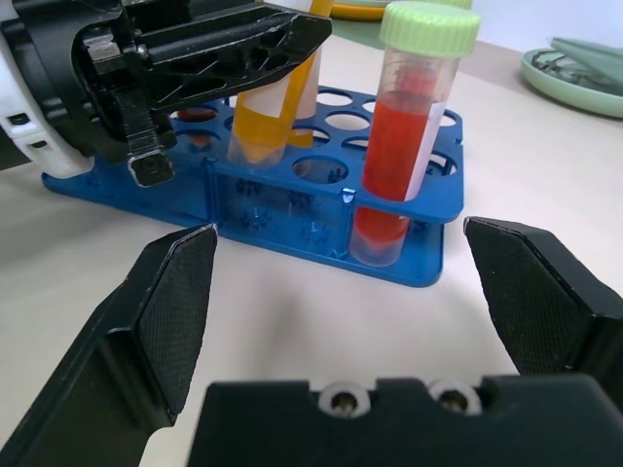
Of point column 308, row 221 and point column 26, row 91, the one in front from the camera's view is point column 26, row 91.
Of point column 413, row 338 and point column 88, row 324, the one in front from the camera's view is point column 88, row 324.
Of point column 121, row 452 and point column 397, row 252, the one in front from the camera's view is point column 121, row 452.
The actual distance between point column 209, row 243 and point column 397, row 252 is close to 118 millimeters.
Point column 413, row 338 and point column 121, row 452 are 134 millimeters apart.
Point column 209, row 243 appears at a camera distance of 100 millimeters.
